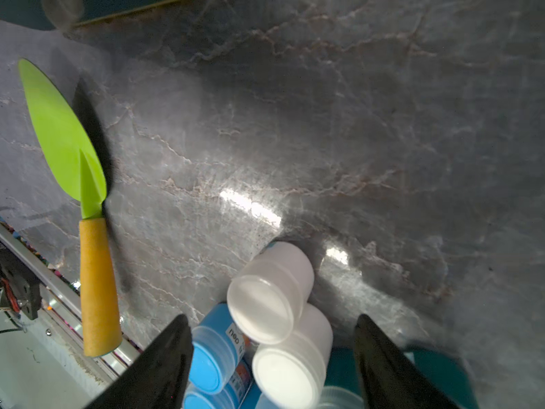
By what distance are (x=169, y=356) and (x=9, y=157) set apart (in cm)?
30.9

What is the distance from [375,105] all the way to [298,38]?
0.043 m

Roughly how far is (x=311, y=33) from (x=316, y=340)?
0.129 meters

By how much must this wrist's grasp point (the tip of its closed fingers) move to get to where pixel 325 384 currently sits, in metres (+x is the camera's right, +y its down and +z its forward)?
(0.027, 0.033, 0.018)

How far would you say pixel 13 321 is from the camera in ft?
1.150

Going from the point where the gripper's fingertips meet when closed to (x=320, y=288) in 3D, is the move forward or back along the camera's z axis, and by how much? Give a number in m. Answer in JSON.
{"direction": "forward", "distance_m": 0.028}

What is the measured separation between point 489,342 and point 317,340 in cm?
7.0

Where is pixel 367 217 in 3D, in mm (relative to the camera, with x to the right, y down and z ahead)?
(43, 6, 105)

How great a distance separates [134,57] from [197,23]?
0.165 ft

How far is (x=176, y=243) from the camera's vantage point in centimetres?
16.3

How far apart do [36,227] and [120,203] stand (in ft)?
0.547

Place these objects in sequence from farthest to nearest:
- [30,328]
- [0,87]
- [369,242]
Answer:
[30,328], [0,87], [369,242]

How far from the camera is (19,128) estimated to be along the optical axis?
0.701 feet

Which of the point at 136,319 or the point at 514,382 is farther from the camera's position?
the point at 136,319

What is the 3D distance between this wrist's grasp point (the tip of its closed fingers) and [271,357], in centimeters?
2.1

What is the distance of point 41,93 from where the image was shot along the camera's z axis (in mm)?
158

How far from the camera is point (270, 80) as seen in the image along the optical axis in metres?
0.106

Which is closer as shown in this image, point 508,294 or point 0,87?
point 508,294

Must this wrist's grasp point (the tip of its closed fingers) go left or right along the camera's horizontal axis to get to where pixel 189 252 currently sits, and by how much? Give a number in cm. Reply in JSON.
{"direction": "left", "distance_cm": 5.7}

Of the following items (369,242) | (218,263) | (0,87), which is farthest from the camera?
(0,87)

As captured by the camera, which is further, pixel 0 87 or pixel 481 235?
pixel 0 87

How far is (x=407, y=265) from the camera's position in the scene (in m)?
0.103

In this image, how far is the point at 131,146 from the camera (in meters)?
0.156

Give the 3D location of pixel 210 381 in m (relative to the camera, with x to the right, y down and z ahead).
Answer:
(-0.035, 0.092, 0.129)

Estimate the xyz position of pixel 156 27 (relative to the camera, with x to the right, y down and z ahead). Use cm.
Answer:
(-6.4, -9.1, 12.4)

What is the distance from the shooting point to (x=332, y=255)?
0.117 meters

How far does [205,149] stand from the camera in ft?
0.432
